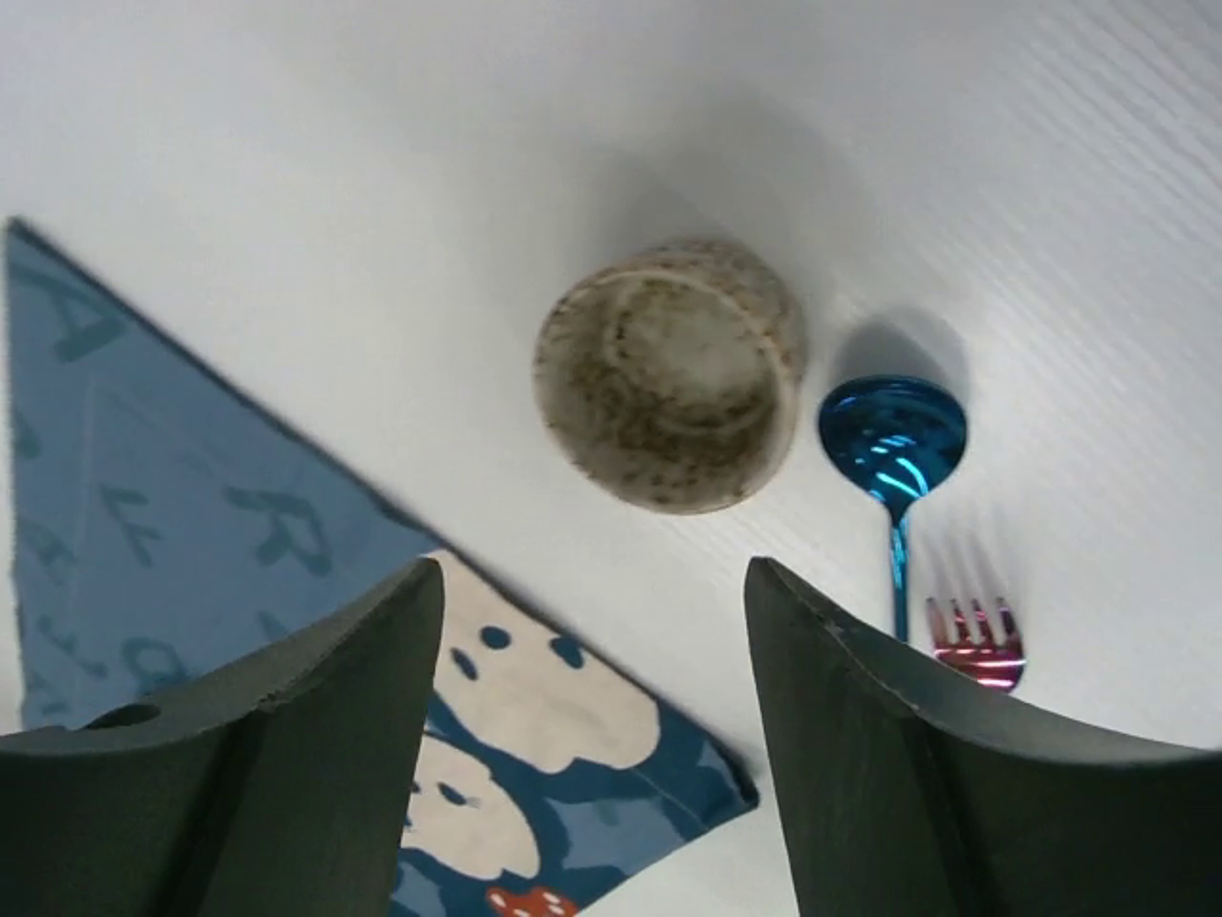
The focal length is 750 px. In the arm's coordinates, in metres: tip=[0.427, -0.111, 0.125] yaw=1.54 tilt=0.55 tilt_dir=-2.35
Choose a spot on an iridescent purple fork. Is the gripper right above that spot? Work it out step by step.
Iridescent purple fork: at (990, 658)
Spot straight below the gripper: (729, 388)
Offset right in the image ≈ 0.093 m
Offset up in the image ≈ -0.083 m
Image right, in the arm's axes = (cos(yaw), sin(yaw)) = (cos(1.54), sin(1.54)) = (0.031, 1.000)
Image up, in the arm's axes = (-sin(yaw), cos(yaw)) = (-1.000, 0.031)
Move = offset right · image right + offset up · image up = 0.093 · (0.031, 1.000) + (-0.083) · (-1.000, 0.031) = (0.086, 0.090) m
New position = tip + move = (0.427, -0.111) + (0.086, 0.090) = (0.513, -0.021) m
Length of the move = √(0.086² + 0.090²) = 0.124 m
Lined up (within 0.02 m)? 0.124 ≥ 0.02, so no
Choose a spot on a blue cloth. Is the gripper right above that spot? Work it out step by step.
Blue cloth: at (188, 533)
Spot straight below the gripper: (729, 388)
Offset right in the image ≈ -0.288 m
Offset up in the image ≈ -0.138 m
Image right, in the arm's axes = (cos(yaw), sin(yaw)) = (cos(1.54), sin(1.54)) = (0.031, 1.000)
Image up, in the arm's axes = (-sin(yaw), cos(yaw)) = (-1.000, 0.031)
Move = offset right · image right + offset up · image up = -0.288 · (0.031, 1.000) + (-0.138) · (-1.000, 0.031) = (0.129, -0.292) m
New position = tip + move = (0.427, -0.111) + (0.129, -0.292) = (0.556, -0.403) m
Length of the move = √(0.129² + (-0.292)²) = 0.319 m
Lined up (within 0.02 m)? 0.319 ≥ 0.02, so no
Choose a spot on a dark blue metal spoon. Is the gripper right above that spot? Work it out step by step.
Dark blue metal spoon: at (892, 430)
Spot straight below the gripper: (729, 388)
Offset right in the image ≈ 0.048 m
Offset up in the image ≈ 0.000 m
Image right, in the arm's axes = (cos(yaw), sin(yaw)) = (cos(1.54), sin(1.54)) = (0.031, 1.000)
Image up, in the arm's axes = (-sin(yaw), cos(yaw)) = (-1.000, 0.031)
Move = offset right · image right + offset up · image up = 0.048 · (0.031, 1.000) + 0.000 · (-1.000, 0.031) = (0.001, 0.048) m
New position = tip + move = (0.427, -0.111) + (0.001, 0.048) = (0.428, -0.063) m
Length of the move = √(0.001² + 0.048²) = 0.048 m
Lined up (within 0.02 m)? 0.048 ≥ 0.02, so no
